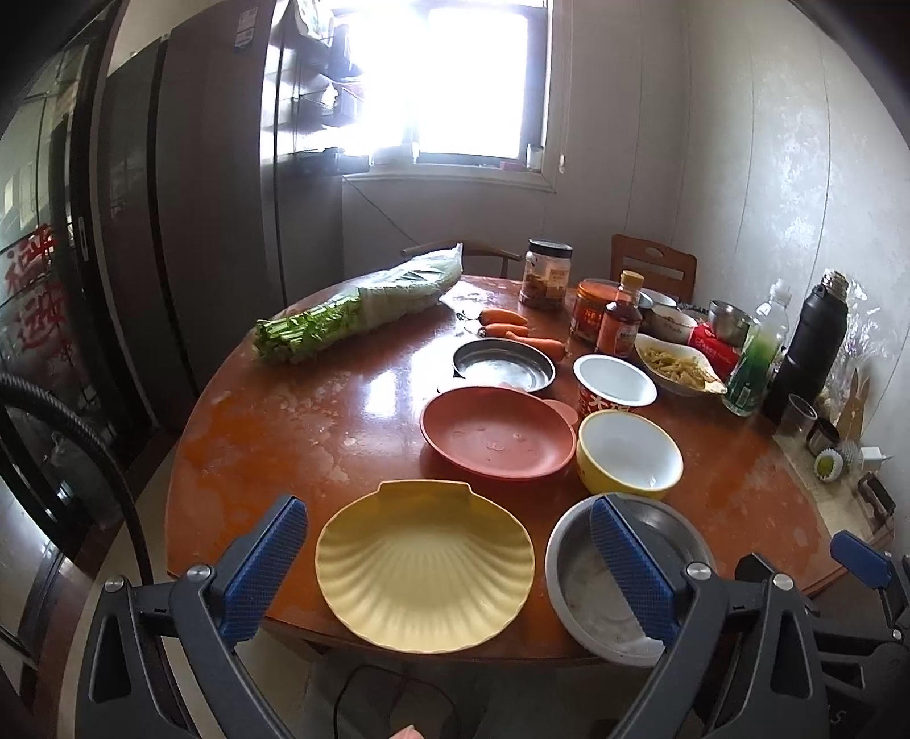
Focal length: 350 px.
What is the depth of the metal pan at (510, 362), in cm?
48.3
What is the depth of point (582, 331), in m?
0.573
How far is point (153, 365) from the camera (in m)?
1.086
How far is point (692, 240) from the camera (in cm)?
115.2
